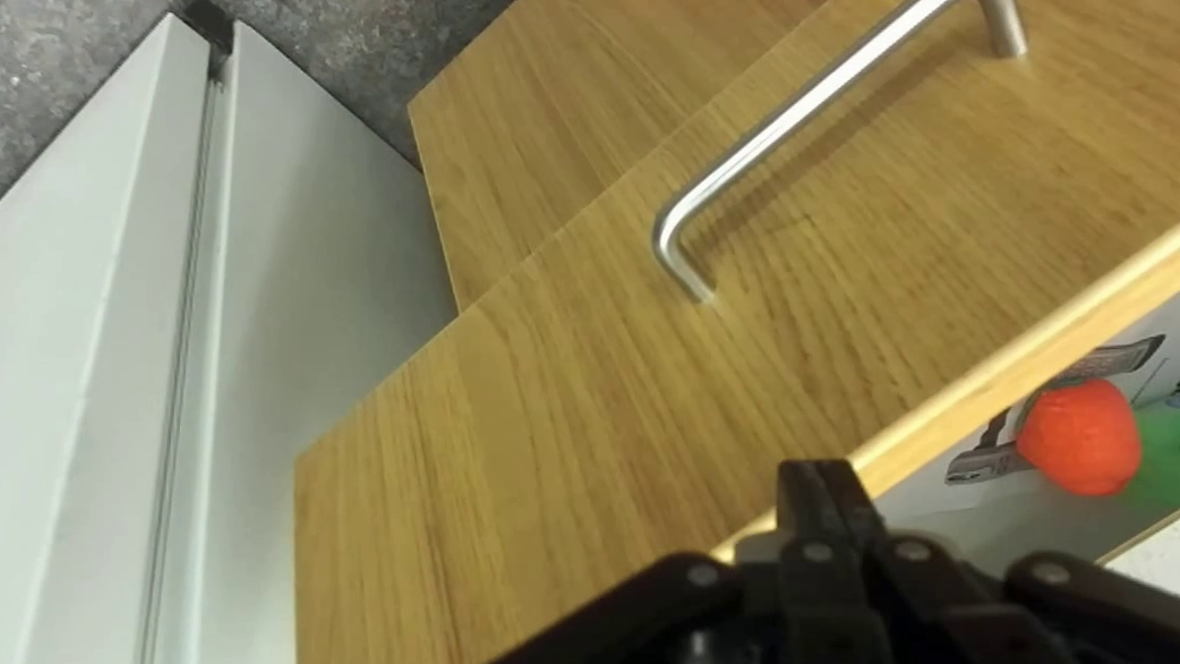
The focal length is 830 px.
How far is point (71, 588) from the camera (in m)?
0.279
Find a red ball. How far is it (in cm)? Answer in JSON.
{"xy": [1079, 445], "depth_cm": 38.3}
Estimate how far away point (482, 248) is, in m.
0.581
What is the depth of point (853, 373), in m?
0.193
